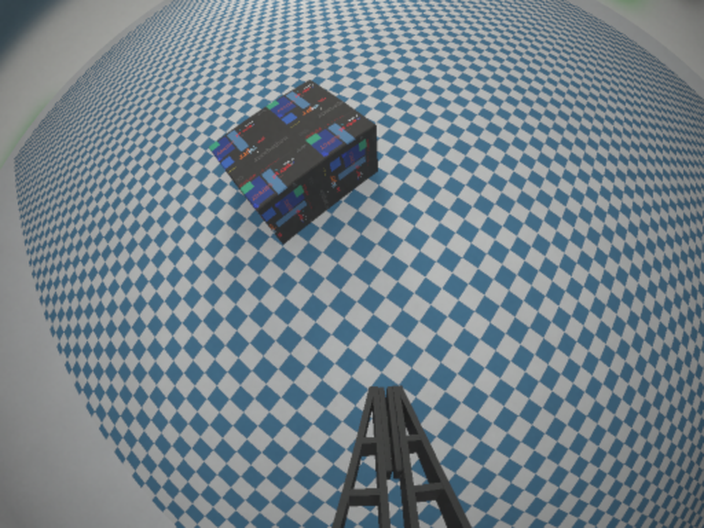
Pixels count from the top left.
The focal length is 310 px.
The depth of the spot at pixel 677,195 is 223 millimetres.
The depth of the box near 299,157 is 198 millimetres.
The depth of the spot at pixel 444,18 is 345 millimetres.
The depth of the spot at pixel 123,374 is 219 millimetres.
The depth of the spot at pixel 330,143 is 199 millimetres.
The depth of the spot at pixel 139,220 is 270 millimetres.
The spot at pixel 286,14 lies at roughly 383 millimetres from the camera.
